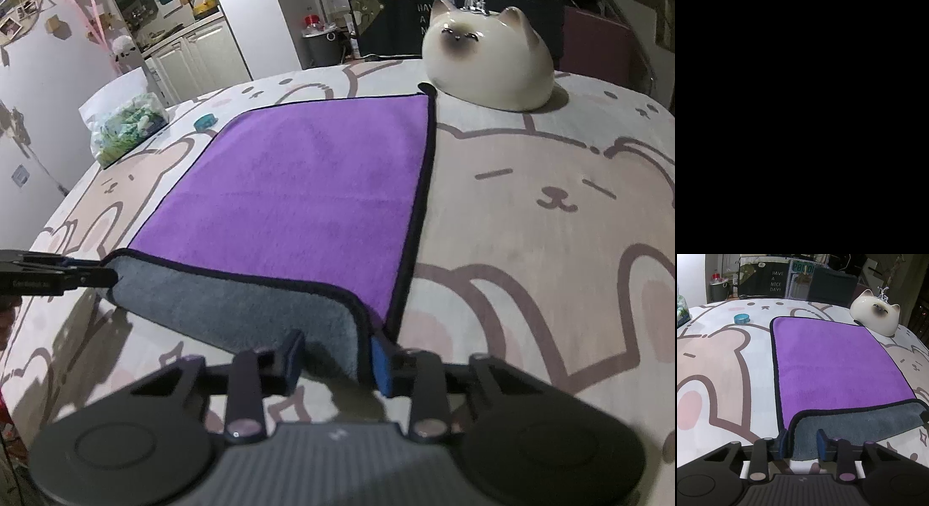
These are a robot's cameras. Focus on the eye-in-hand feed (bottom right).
The depth of the white ceramic cat at (876, 311) is 16.0 inches.
The distance from the camera to the purple towel at (835, 362) is 10.9 inches.
The Euclidean distance from the purple towel at (835, 362) to the white ceramic cat at (876, 311) measures 11.2 inches.
Straight-line distance, the spot at pixel (700, 422) to the spot at pixel (842, 305): 51.6 inches.
